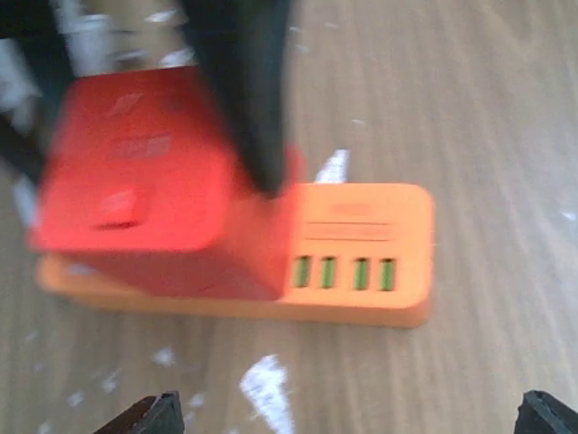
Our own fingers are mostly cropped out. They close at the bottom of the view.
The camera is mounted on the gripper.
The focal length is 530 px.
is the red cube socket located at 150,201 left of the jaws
Yes
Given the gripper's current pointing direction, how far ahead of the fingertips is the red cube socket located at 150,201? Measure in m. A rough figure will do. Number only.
0.07
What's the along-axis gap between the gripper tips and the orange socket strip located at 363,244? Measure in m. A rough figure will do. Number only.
0.11
